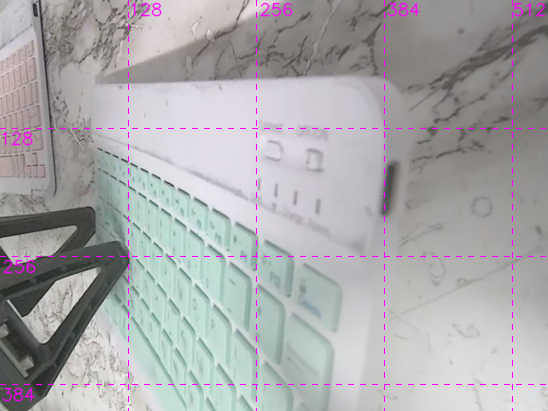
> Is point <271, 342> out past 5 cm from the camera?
Yes
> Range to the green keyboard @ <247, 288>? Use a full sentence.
The camera sees the green keyboard @ <247, 288> at a depth of 11.7 cm.
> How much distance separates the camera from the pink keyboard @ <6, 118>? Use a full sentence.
Along the camera's viewing axis, the pink keyboard @ <6, 118> is 40.4 cm out.
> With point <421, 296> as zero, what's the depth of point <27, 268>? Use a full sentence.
Along the optical axis, point <27, 268> is offset behind point <421, 296> by 6.0 cm.
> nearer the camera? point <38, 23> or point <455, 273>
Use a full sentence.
Of point <38, 23> and point <455, 273>, the camera is closer to point <455, 273>.
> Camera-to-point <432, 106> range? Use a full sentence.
Point <432, 106> has a depth from the camera of 13.6 cm.
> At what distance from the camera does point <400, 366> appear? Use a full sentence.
Measured from the camera, point <400, 366> is 14.9 cm away.
